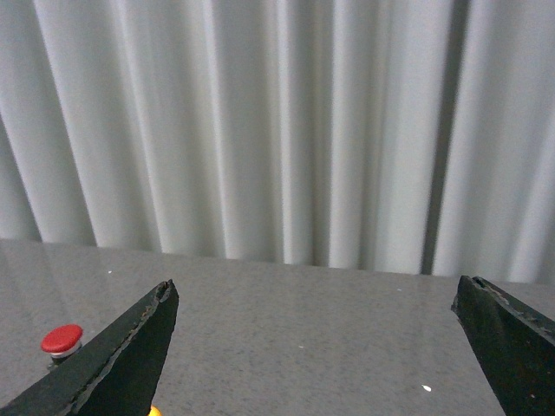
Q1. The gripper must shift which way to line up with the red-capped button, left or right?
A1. Left.

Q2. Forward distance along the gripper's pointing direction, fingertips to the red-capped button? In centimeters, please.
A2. 17.2 centimetres.

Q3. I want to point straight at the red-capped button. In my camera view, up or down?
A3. Down.

